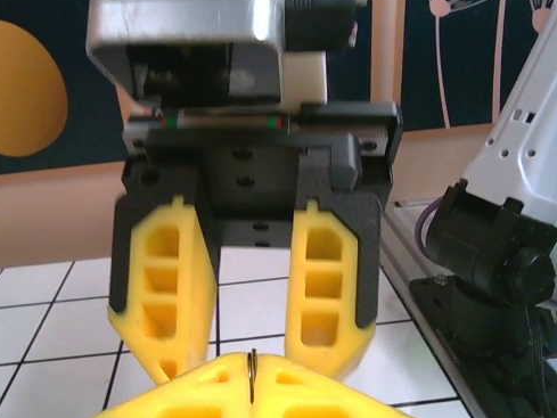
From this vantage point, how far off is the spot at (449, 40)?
It's 62.9cm away.
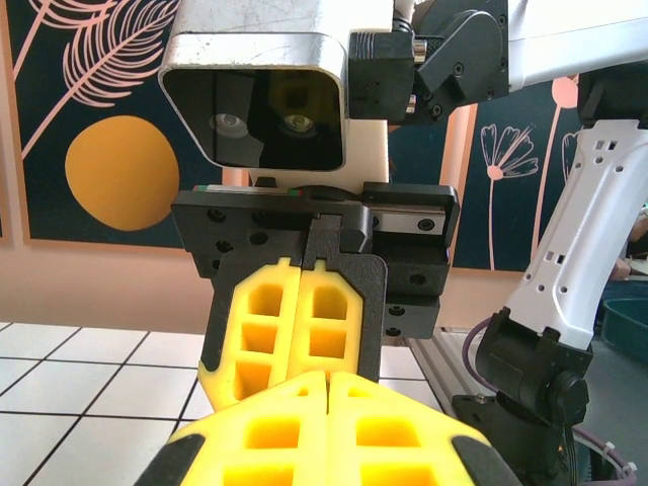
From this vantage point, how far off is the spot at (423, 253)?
It's 15.2cm away.
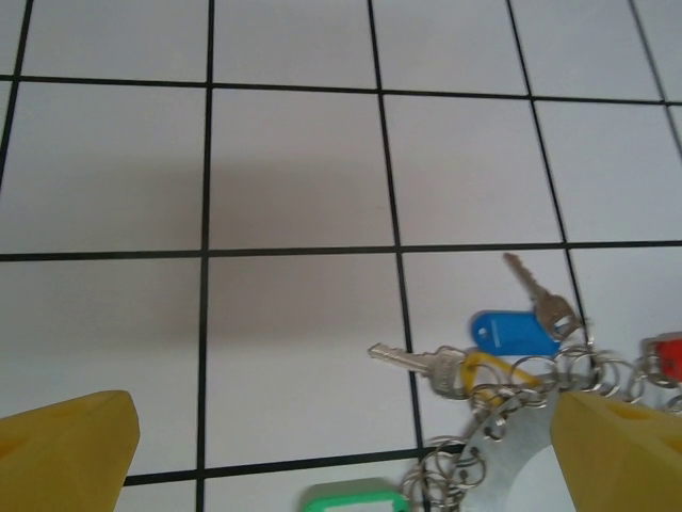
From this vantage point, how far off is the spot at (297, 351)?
It's 20.2cm away.
